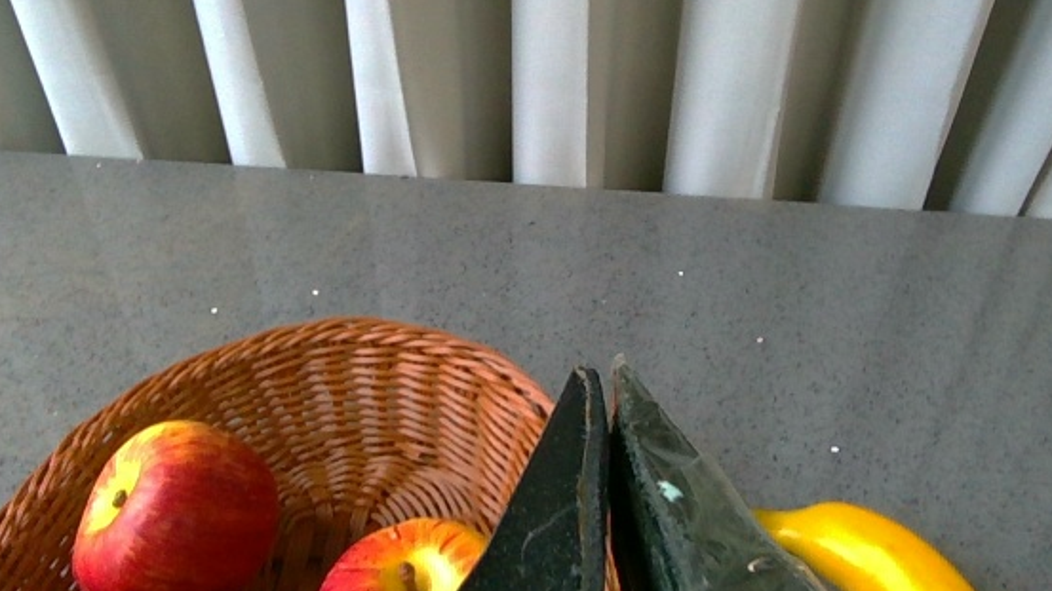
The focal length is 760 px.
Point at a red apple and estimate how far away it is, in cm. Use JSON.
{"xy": [177, 529], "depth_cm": 27.8}
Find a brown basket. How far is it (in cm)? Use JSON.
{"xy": [381, 420], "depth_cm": 39.1}
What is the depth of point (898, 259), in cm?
57.4
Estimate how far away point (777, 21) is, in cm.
55.1
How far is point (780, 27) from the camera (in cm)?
55.2
